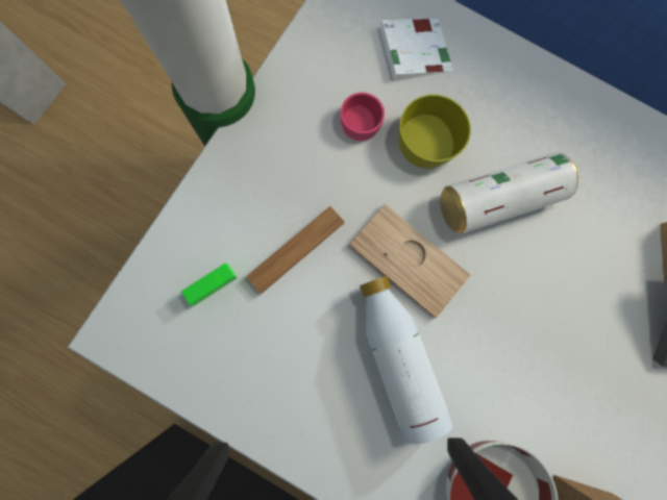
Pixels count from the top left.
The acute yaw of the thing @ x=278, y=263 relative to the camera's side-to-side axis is 41°.
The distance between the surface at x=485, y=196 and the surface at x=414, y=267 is 10 centimetres.
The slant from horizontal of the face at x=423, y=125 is 0°.
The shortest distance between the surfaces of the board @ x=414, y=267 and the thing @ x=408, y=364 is 1 centimetre.
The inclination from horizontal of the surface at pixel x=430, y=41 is 11°.
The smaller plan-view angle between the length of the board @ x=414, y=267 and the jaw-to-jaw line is 42°.
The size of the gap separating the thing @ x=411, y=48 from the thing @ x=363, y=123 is 4 centimetres.
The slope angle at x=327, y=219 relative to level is 0°.
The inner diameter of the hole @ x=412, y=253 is 3 centimetres.
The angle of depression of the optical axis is 80°.
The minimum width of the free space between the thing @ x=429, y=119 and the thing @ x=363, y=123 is 2 centimetres.
